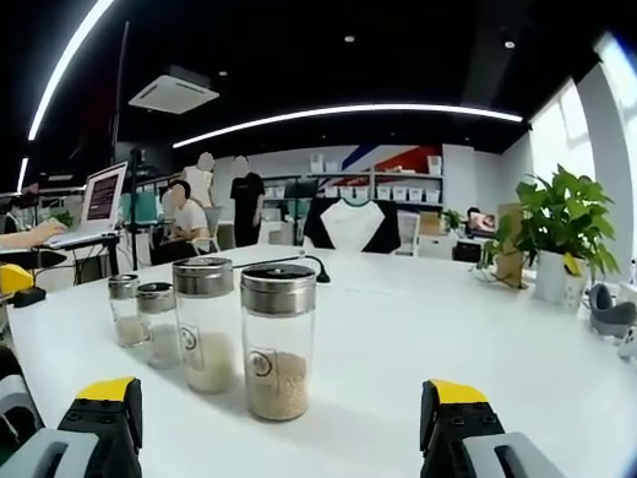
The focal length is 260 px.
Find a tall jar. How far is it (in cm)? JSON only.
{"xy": [277, 292], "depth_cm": 16.0}
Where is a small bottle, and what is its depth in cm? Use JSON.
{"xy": [121, 286], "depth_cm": 26.9}
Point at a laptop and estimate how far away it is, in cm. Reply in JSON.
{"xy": [105, 184], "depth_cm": 76.2}
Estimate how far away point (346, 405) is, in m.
0.20
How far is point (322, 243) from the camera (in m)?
1.24
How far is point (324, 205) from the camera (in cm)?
127.3
